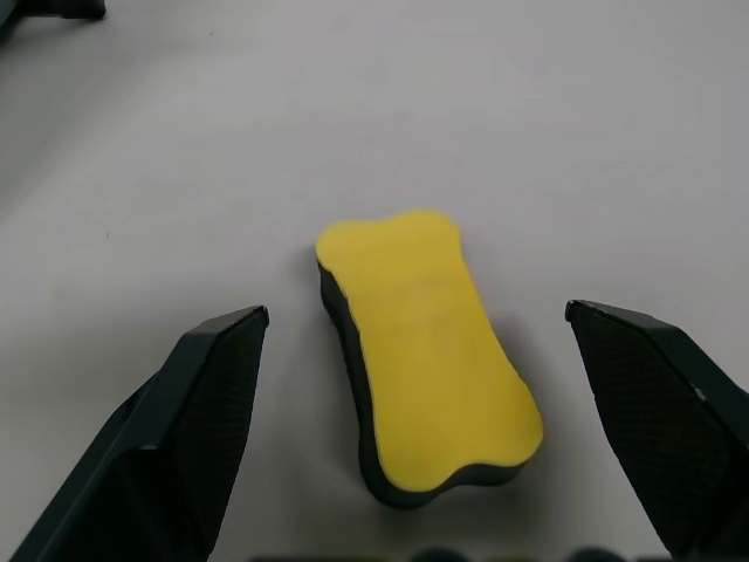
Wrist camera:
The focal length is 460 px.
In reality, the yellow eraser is 3 cm wide.
